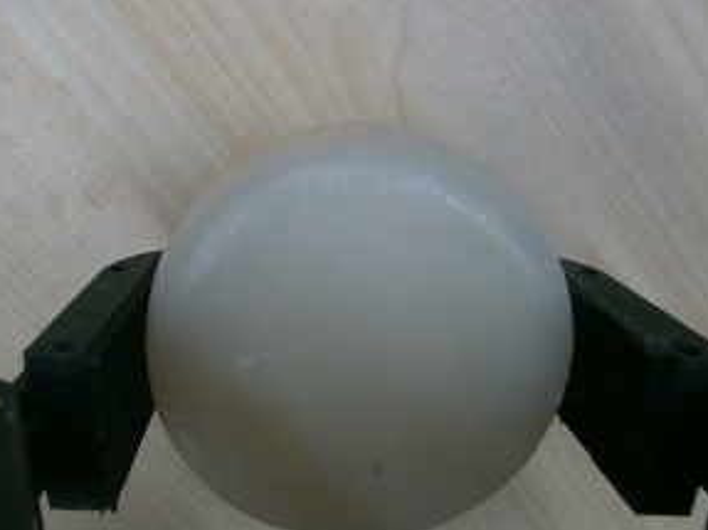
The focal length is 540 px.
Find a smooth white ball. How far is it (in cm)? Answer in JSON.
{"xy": [358, 331], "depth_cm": 7.4}
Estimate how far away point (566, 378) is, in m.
0.082
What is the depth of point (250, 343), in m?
0.076
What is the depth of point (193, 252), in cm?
7.6
